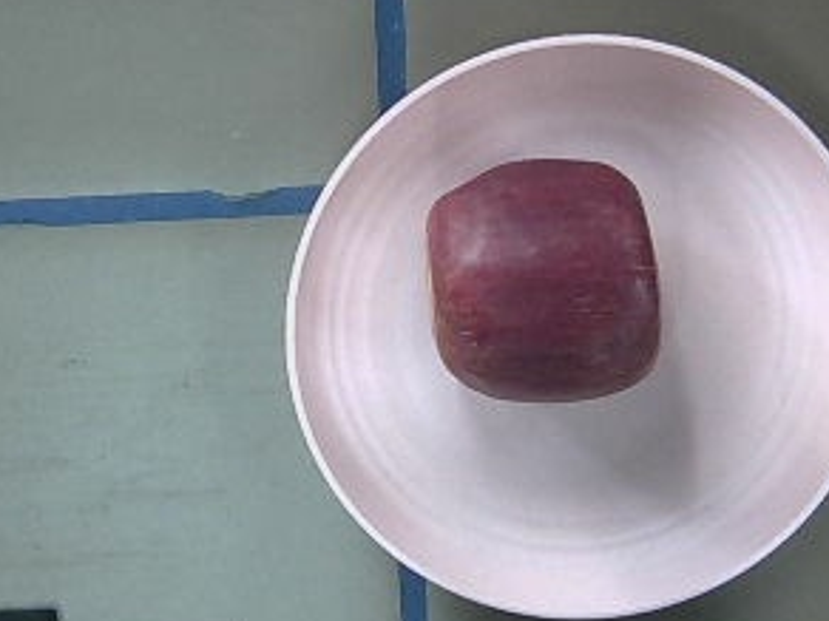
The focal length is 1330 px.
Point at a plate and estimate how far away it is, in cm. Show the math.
Position in the image: (620, 506)
Endpoints: (584, 35), (584, 616)
Apparent size = 616 - 35 = 581 px
True size ~ 19.6 cm
Depth = focal length * true size / apparent size = 1330 * 19.6 / 581 = 44.9 cm
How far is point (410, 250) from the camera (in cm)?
45.3
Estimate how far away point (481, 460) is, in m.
0.47
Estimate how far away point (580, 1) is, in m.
0.45
